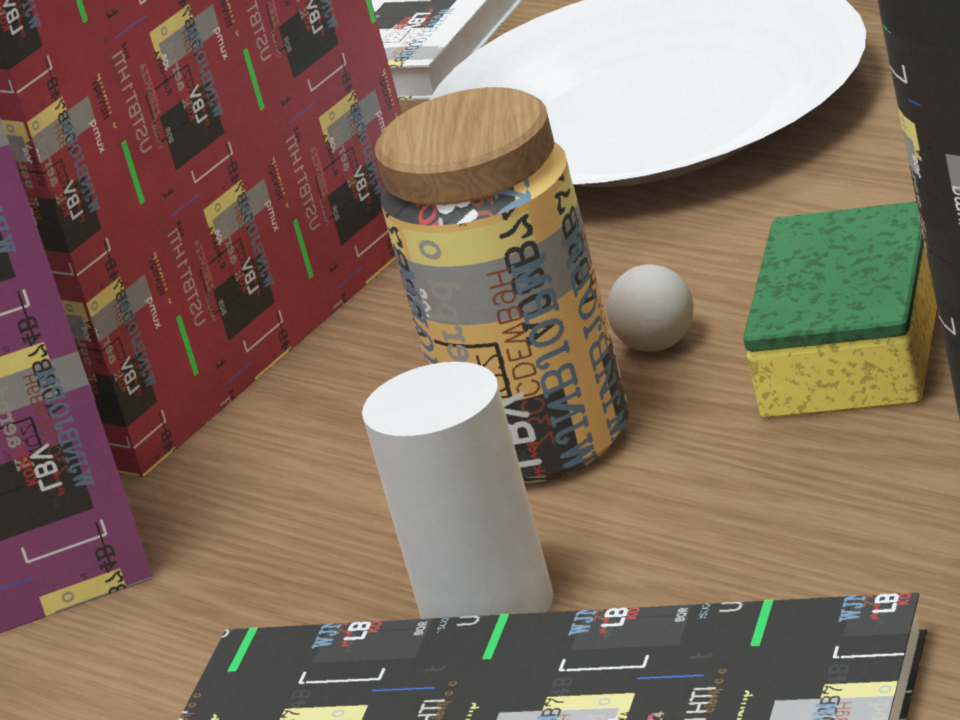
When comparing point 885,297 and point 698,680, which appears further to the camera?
point 885,297

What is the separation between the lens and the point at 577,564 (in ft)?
3.754

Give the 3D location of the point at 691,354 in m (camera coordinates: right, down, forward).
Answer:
(0.076, -0.002, 1.248)

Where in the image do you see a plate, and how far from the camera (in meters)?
(669, 77), 1.446 meters

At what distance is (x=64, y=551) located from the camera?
46.65 inches

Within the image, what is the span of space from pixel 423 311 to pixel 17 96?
15.8 centimetres

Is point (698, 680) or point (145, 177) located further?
point (145, 177)

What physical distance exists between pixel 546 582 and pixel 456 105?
0.548ft

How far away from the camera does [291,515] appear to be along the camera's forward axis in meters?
1.215

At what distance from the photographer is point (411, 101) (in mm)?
1496

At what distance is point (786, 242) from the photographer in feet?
4.044

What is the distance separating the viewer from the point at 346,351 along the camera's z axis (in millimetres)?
1311

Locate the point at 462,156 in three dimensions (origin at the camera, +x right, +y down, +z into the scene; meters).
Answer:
(-0.006, -0.066, 1.138)

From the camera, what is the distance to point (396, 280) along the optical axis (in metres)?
1.353

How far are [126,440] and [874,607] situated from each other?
1.052 feet

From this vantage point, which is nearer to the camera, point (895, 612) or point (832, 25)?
point (895, 612)

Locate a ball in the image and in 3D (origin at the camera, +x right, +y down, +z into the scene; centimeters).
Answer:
(650,308), at (6.0, -1.8, 123.6)

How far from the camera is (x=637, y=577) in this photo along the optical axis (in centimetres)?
112.9

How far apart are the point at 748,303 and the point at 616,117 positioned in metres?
0.178
